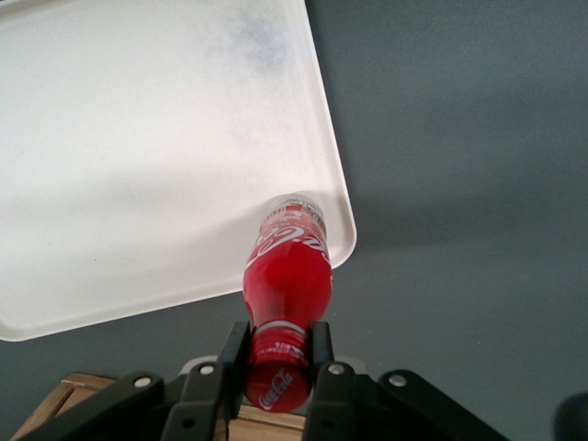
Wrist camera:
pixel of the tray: [139, 156]
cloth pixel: Cloth not visible
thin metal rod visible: N
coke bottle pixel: [288, 275]
